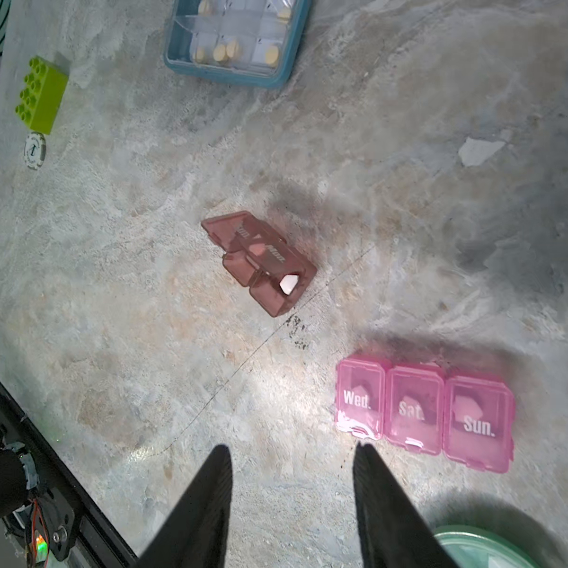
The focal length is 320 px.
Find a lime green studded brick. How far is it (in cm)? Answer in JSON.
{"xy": [45, 79], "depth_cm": 32.6}
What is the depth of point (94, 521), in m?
0.325
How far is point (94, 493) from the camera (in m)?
0.323
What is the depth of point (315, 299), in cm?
21.2
